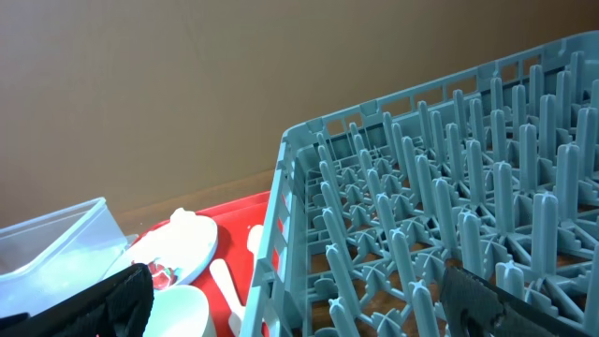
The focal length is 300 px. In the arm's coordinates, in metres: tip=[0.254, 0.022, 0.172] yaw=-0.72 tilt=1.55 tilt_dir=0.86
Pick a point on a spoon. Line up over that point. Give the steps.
Spoon: pixel (219, 270)
Spot straight below the gripper: below the picture
Offset right in the picture: about -0.171 m
Offset up in the picture: about 0.228 m
Picture right, in the arm's axes = (cos(yaw), sin(yaw)) = (cos(-0.72), sin(-0.72)) = (0.752, -0.659)
Picture up, in the arm's axes = (-sin(yaw), cos(yaw)) = (0.659, 0.752)
Move = offset right * picture right + offset up * picture up = -0.171 * (0.752, -0.659) + 0.228 * (0.659, 0.752) = (0.022, 0.284) m
New position = tip + move = (0.254, 0.022) + (0.022, 0.284) = (0.276, 0.306) m
Distance to move = sqrt(0.022^2 + 0.284^2) = 0.285 m
Lined up before moving (within 0.02 m)? 0.285 >= 0.02, so no
